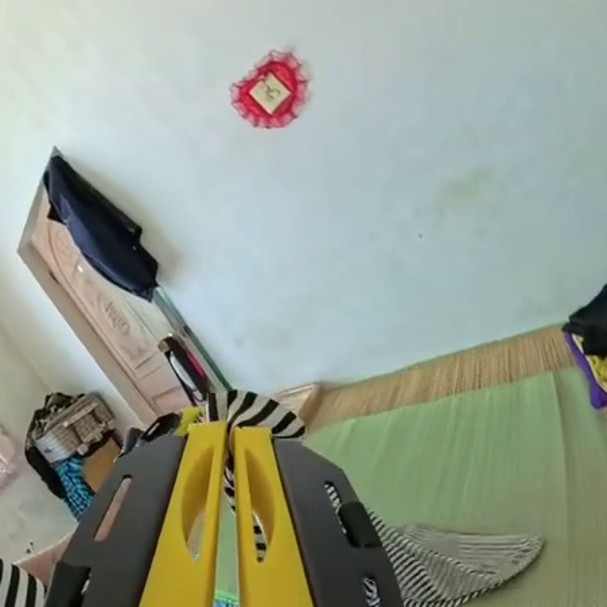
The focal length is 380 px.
Input: Estimate the distance between the camera and point column 489, row 194.
A. 0.83 m B. 1.22 m
Output: B. 1.22 m
Input: Now find how far point column 162, row 318 is from point column 277, row 211.
A. 0.27 m B. 0.51 m C. 0.97 m
Output: C. 0.97 m
Input: Farther one, point column 162, row 318 or point column 53, row 277?
A. point column 162, row 318 B. point column 53, row 277
Output: B. point column 53, row 277
Input: Can you measure point column 77, row 171 to point column 20, row 318?
A. 18.97 m B. 8.86 m C. 1.93 m D. 4.14 m
Output: C. 1.93 m
Input: Give me the range from the camera to point column 77, row 171.
A. 3.71 m B. 1.03 m C. 1.95 m
Output: C. 1.95 m
Input: What depth does the camera see point column 277, row 211 at?
A. 1.59 m B. 0.98 m
Output: A. 1.59 m
